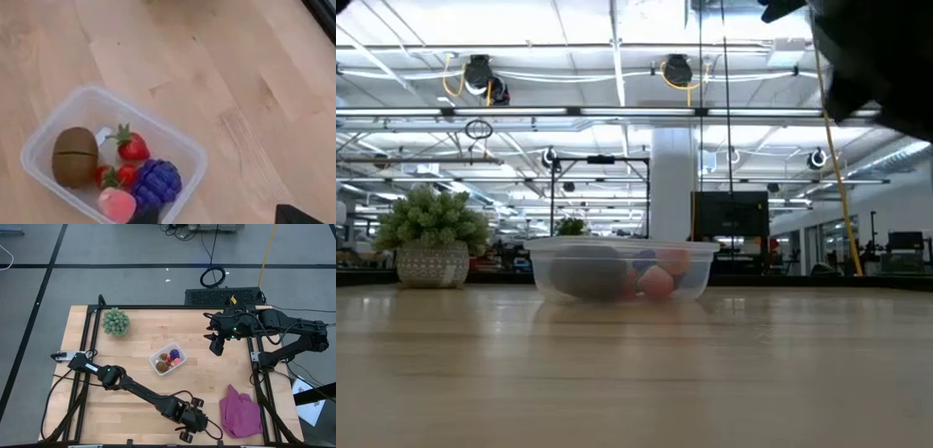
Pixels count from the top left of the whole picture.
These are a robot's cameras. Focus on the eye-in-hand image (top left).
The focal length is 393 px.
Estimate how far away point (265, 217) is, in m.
0.429
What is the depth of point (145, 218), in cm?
9.5
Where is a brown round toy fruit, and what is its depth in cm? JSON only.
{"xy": [75, 155], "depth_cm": 40.3}
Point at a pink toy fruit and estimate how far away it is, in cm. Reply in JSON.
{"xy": [115, 203], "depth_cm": 38.2}
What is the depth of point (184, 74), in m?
0.502
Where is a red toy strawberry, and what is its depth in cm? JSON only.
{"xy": [132, 146], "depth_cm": 43.0}
